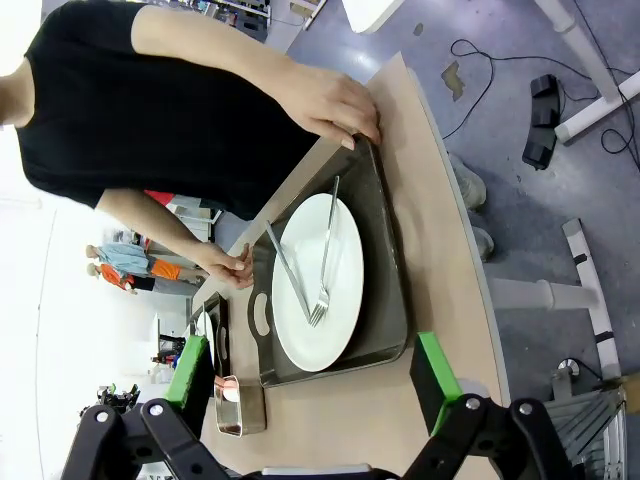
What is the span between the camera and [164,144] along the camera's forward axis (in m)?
0.624

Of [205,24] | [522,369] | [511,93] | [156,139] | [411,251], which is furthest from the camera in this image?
[511,93]

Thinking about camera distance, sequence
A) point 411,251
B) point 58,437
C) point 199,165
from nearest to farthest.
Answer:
point 411,251, point 199,165, point 58,437

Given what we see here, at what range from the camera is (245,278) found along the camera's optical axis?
75.0cm

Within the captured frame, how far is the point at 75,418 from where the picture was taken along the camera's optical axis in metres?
3.331

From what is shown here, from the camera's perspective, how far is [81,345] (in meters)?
3.803

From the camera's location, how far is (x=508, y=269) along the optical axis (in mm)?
1131

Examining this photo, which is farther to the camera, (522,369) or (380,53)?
(380,53)

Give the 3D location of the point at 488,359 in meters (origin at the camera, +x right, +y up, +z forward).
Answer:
(0.147, -0.099, 0.285)

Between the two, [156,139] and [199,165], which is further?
[199,165]

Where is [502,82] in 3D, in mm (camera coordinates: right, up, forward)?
(704, 638, 1181)

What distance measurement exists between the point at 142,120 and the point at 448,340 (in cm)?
60.3

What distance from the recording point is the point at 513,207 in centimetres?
113.5

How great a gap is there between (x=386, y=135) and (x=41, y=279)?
5065mm

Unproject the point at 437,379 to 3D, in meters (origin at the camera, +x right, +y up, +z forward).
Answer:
(0.037, -0.042, 0.105)

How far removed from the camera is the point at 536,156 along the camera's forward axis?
1.032 meters

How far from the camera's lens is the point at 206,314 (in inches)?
40.86

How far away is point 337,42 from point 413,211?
2405 mm

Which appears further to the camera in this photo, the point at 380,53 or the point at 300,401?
the point at 380,53

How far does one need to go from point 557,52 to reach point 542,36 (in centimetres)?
10.3

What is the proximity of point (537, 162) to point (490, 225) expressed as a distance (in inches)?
11.49

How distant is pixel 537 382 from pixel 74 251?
5.263m

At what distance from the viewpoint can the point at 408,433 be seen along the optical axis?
35.1cm
